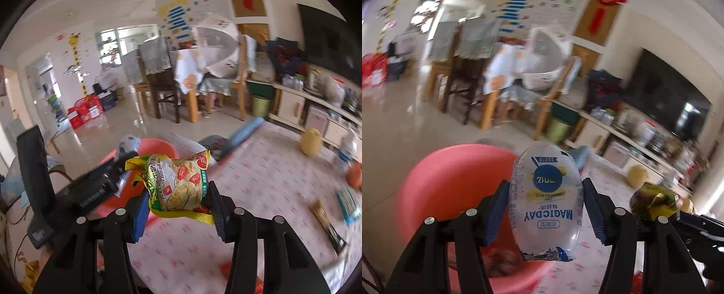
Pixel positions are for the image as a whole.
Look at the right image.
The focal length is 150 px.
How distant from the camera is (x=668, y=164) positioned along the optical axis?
1.239 m

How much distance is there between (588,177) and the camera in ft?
1.316

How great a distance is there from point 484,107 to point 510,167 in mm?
1133

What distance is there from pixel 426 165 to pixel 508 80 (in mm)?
1138

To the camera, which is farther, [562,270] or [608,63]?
[608,63]

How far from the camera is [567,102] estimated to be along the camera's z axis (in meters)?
1.562

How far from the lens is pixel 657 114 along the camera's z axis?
134.7cm

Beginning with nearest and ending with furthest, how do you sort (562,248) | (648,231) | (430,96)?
(648,231), (562,248), (430,96)

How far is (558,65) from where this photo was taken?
3.943 feet

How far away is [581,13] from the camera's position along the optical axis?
1299mm

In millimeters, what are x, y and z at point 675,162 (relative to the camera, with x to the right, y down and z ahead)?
(1479, 188, 1237)

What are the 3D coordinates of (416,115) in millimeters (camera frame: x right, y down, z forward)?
(-1226, -298, 1079)

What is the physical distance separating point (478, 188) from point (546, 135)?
4.785ft

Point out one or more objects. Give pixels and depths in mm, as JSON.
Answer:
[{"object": "dark television", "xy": [670, 99], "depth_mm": 1225}, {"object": "pink basin", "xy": [448, 179], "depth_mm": 220}, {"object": "Magicday pouch", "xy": [546, 204], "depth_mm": 95}]

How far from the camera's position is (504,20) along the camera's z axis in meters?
1.676

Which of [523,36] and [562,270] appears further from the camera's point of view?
[523,36]

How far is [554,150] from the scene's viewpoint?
12.4cm

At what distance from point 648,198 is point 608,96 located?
1459mm
